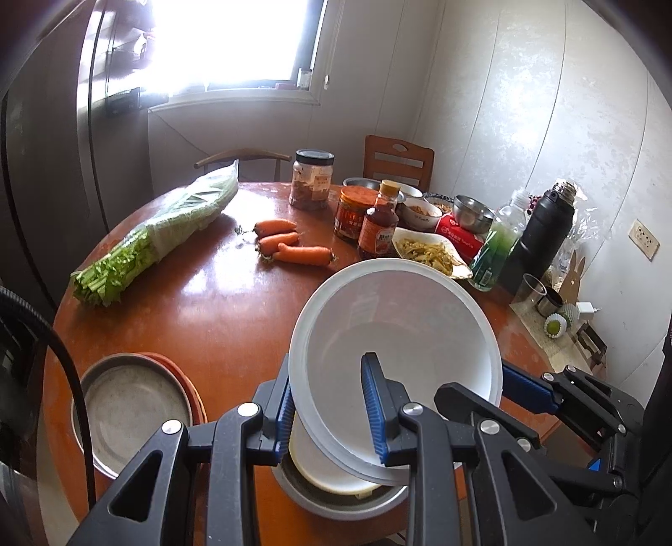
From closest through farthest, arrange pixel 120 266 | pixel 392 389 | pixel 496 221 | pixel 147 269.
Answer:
pixel 392 389 → pixel 120 266 → pixel 147 269 → pixel 496 221

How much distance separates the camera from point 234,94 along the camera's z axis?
36.57 inches

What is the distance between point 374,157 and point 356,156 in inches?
9.37

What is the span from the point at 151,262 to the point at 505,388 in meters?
0.472

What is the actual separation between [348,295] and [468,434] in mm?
84

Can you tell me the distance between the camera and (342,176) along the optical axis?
142.2 cm

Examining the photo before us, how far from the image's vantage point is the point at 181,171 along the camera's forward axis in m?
1.095

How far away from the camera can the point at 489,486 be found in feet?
0.142

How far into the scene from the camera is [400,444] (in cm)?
6.6

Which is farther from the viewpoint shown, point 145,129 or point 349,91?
point 349,91

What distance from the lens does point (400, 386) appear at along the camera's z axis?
95 millimetres

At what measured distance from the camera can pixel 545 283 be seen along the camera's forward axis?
500mm

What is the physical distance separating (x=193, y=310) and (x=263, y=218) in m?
0.298

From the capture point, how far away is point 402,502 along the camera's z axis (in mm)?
192

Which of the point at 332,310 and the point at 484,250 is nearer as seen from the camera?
the point at 332,310

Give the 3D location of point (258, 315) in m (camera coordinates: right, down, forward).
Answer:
(-0.104, 0.029, 0.345)

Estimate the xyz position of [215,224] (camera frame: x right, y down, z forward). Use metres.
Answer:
(-0.254, -0.150, 0.499)

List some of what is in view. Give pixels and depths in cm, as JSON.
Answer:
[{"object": "tabletop", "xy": [202, 302], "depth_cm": 34.0}, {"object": "metal bowl", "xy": [336, 500], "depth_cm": 17.0}, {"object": "metal plate", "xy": [130, 407], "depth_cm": 18.4}, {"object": "white bowl", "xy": [395, 348], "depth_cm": 15.0}]
